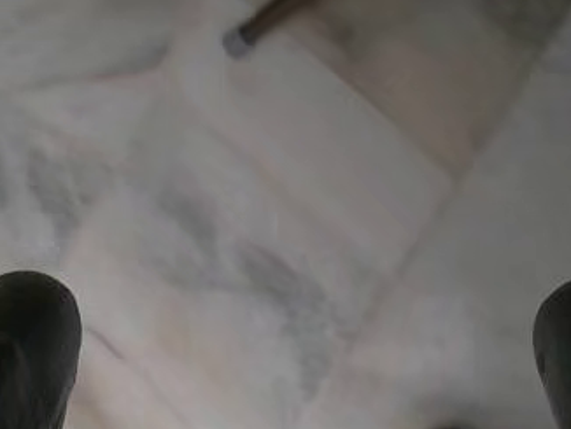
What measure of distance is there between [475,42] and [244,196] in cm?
24.6

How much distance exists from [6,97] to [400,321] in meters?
0.431

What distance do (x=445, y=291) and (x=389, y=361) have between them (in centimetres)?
7.6

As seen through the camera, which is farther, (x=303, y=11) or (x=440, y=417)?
(x=303, y=11)

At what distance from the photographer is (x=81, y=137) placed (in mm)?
669

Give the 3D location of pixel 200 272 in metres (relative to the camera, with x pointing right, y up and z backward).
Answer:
(-0.076, -0.052, -0.629)

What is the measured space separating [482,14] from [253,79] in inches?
8.36

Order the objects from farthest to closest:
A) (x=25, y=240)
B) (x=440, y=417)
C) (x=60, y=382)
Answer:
(x=25, y=240) > (x=440, y=417) > (x=60, y=382)

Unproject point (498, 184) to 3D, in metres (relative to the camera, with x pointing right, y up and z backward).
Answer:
(0.182, 0.024, -0.621)

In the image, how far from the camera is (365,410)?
59.1 centimetres

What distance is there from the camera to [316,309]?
0.612m

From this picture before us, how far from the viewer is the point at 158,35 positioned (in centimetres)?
68.8

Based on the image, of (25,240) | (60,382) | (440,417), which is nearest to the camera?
(60,382)

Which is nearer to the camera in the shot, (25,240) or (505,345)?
(505,345)

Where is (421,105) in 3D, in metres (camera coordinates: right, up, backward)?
(0.119, 0.094, -0.642)

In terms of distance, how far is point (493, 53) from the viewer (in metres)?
0.647

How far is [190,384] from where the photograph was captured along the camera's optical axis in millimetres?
610

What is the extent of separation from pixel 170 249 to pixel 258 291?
8.8 cm

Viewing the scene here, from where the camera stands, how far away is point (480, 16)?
0.655 metres

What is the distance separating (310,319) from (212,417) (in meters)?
0.120

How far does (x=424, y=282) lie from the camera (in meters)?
0.608

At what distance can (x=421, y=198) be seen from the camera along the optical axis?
0.624 m

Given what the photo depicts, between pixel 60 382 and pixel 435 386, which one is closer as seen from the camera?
pixel 60 382
